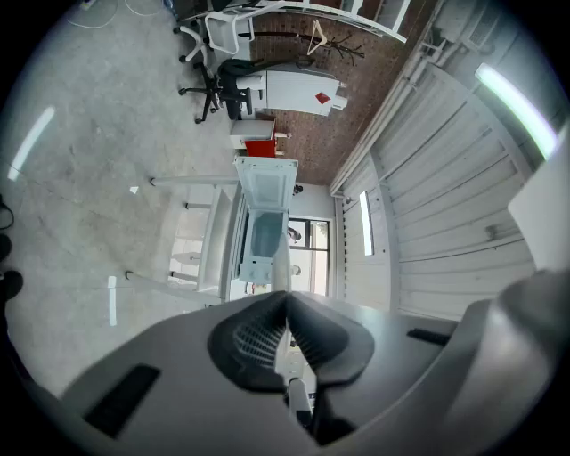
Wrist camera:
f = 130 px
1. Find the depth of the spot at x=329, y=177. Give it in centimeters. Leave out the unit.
344.2
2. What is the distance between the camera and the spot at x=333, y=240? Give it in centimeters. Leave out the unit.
346.1
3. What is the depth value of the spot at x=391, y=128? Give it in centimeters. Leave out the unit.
167.8
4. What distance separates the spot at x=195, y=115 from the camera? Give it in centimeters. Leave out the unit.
99.2
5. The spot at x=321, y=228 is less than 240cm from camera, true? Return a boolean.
False
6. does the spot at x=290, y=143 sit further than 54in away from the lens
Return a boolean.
True
